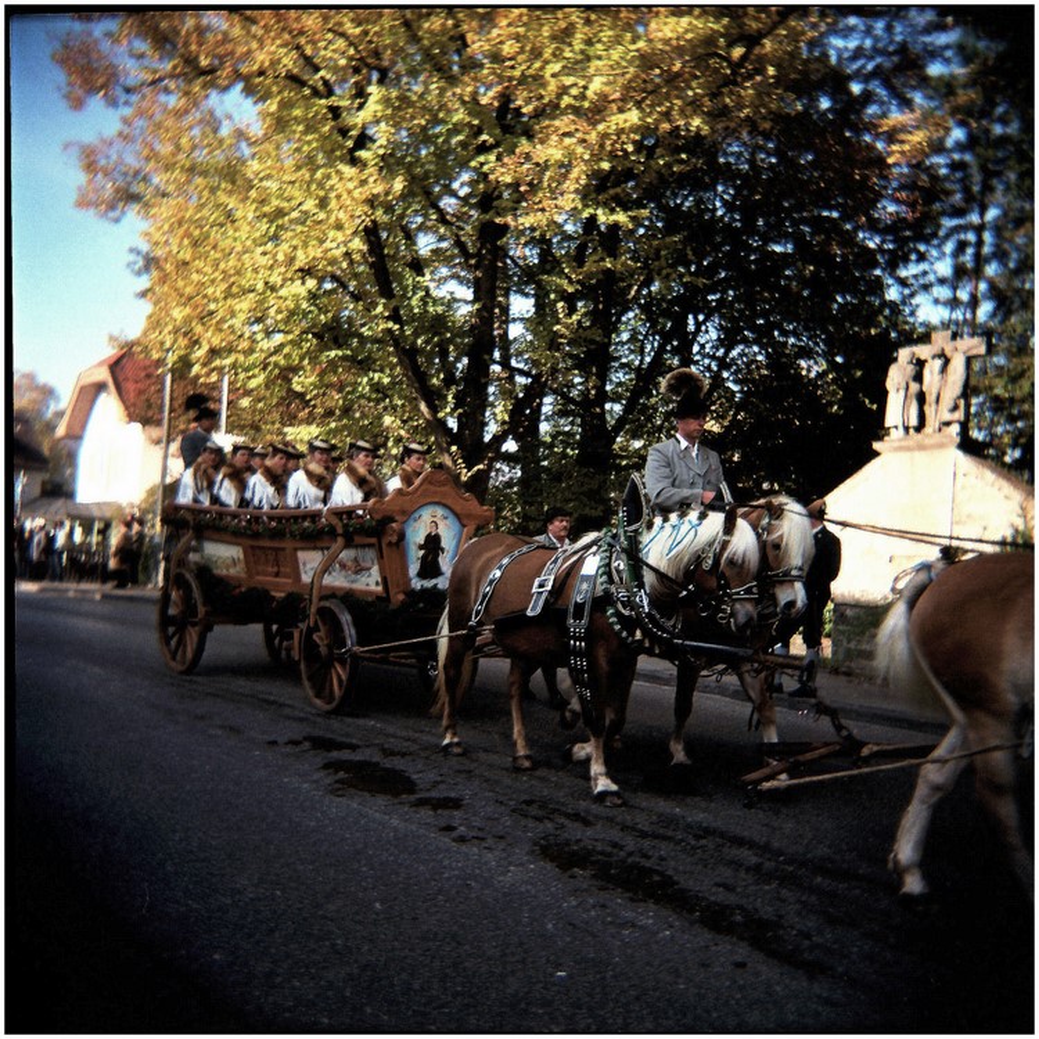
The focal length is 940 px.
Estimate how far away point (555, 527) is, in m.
7.098
